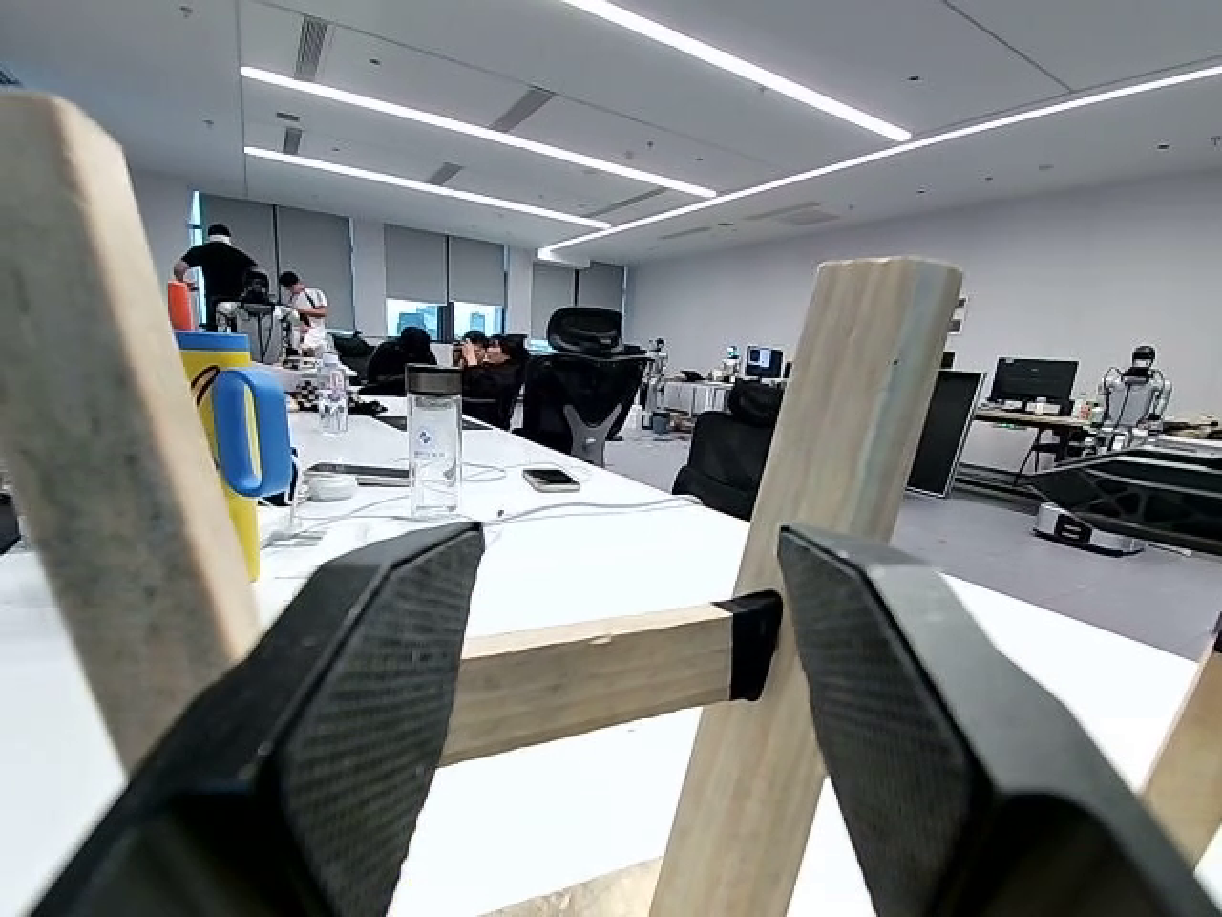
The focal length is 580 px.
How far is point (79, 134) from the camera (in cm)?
7.4
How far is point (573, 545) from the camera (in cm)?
65.4
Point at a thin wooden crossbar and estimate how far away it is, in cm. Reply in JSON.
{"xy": [590, 669], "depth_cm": 13.2}
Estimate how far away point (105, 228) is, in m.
0.078
